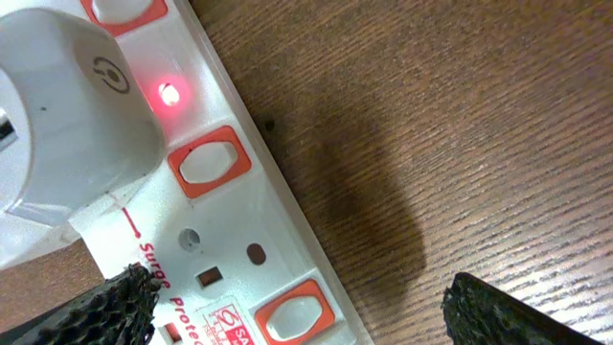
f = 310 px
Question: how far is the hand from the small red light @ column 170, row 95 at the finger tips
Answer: 3 in

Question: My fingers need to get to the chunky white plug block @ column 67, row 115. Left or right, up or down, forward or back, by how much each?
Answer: 2 in left / 2 in up / 0 in back

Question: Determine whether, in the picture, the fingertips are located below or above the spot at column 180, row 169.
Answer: below

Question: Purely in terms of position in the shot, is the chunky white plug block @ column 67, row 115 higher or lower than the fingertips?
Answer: higher

